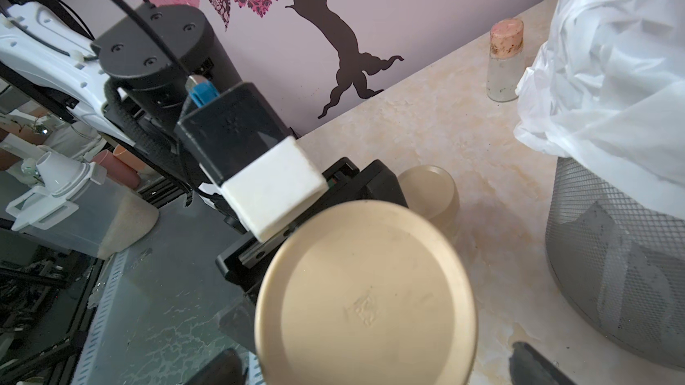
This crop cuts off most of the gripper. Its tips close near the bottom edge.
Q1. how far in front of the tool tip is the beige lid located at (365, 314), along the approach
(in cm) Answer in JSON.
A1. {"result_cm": 1.8}

